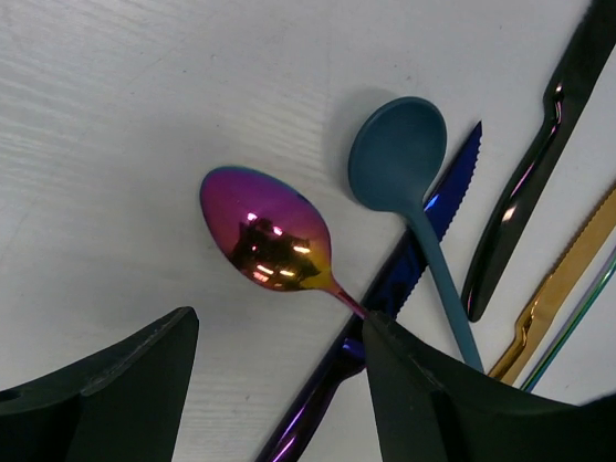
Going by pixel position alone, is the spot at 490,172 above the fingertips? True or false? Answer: true
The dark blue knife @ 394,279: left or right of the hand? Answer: right
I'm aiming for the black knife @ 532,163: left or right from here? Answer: right
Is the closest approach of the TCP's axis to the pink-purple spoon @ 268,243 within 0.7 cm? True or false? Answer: false
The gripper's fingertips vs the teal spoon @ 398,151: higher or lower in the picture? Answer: lower
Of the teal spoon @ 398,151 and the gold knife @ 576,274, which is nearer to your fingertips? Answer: the teal spoon
